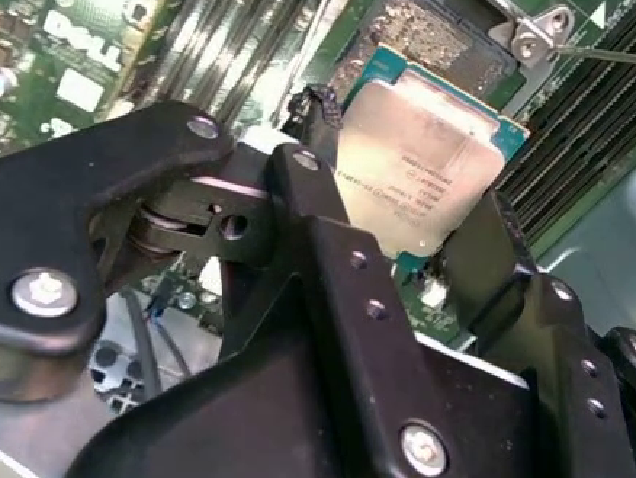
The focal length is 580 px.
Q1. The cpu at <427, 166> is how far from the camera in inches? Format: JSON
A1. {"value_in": 5.8}

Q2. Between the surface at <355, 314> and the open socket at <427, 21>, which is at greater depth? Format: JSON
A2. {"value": "open socket at <427, 21>"}

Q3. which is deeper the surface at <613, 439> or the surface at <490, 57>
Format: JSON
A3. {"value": "surface at <490, 57>"}

